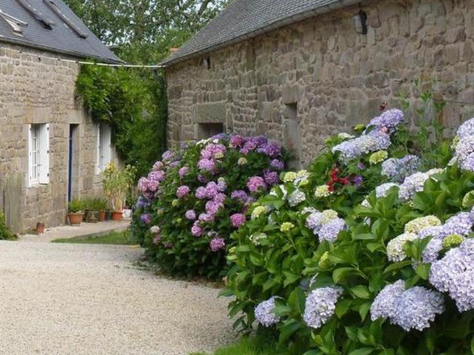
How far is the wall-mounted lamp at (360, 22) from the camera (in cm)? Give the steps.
Edge pixels: (360, 9), (362, 35)
True span ≈ 22.3 cm
Span in pixels = √((362 - 360)² + (35 - 9)²) = 26 px
Focal length ≈ 890 px
Depth = focal length × true span / span in pixels = 890 × 22.3 / 26 = 763.3 cm
